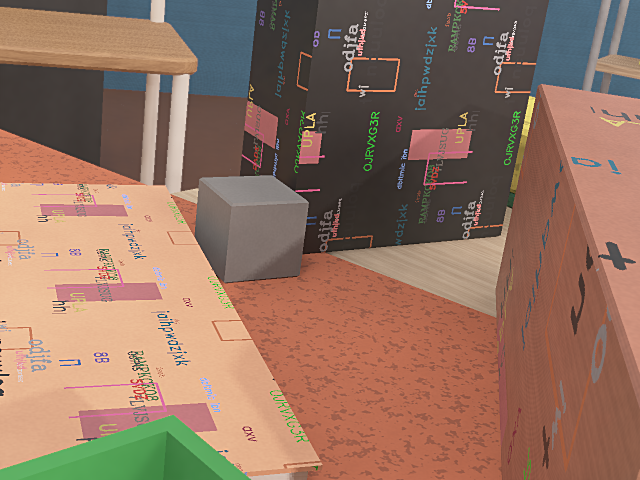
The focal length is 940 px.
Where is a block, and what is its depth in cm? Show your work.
Location: (250, 227)
Endpoints: (195, 230), (305, 227)
Size in the image = sqrt((305 - 195)^2 + (230 - 227)^2) = 110 px
Physical size ≈ 3.4 cm
Distance from the camera = focal length * physical size / size in the image = 940 * 3.4 / 110 = 29.1 cm
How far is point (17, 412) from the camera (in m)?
0.171
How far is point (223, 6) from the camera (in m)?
3.368
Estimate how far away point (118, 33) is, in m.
1.757
